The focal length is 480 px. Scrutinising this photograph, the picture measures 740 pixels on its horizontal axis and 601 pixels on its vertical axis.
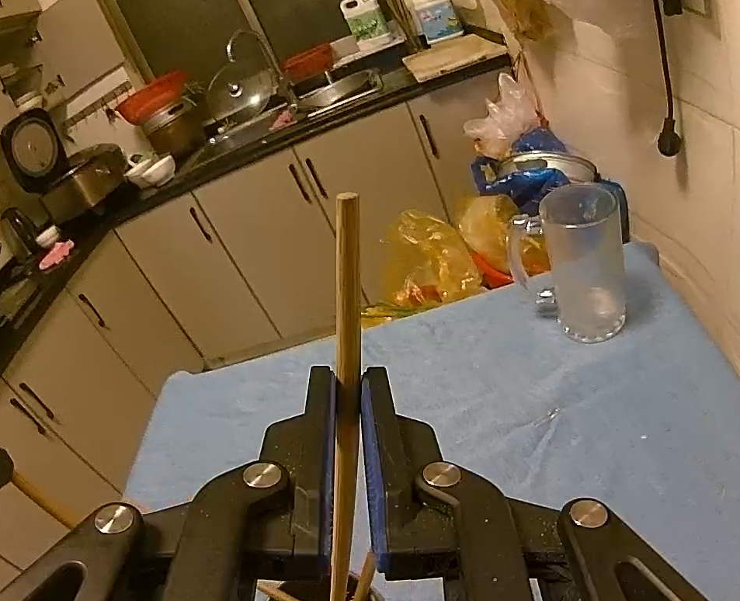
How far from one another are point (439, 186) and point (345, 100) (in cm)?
39.5

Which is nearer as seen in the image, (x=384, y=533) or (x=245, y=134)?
(x=384, y=533)

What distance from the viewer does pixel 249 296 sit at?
1680 millimetres

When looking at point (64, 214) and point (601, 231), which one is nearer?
point (601, 231)

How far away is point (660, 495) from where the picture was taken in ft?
1.039

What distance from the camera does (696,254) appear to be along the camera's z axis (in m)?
0.600

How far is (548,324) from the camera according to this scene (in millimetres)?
513

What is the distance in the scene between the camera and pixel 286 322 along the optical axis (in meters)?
1.760

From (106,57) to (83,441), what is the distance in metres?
1.508

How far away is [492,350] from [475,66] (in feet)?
3.293

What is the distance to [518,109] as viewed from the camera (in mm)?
1059

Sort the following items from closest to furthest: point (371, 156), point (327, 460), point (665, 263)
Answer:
1. point (327, 460)
2. point (665, 263)
3. point (371, 156)

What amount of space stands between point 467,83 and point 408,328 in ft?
3.087

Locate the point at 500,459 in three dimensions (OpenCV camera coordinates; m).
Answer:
(0.120, 0.147, 0.411)

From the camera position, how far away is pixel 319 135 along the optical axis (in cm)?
133.6

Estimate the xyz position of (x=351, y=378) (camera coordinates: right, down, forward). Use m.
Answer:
(-0.005, 0.020, 0.118)

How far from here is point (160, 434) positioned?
0.590 meters

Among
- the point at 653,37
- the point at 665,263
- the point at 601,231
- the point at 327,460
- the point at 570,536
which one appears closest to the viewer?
the point at 570,536

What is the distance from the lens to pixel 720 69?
0.375m

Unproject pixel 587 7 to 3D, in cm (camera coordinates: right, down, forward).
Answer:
(27.2, -34.5, 45.3)

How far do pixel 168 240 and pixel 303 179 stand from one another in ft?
1.706

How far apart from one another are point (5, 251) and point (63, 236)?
0.352 meters
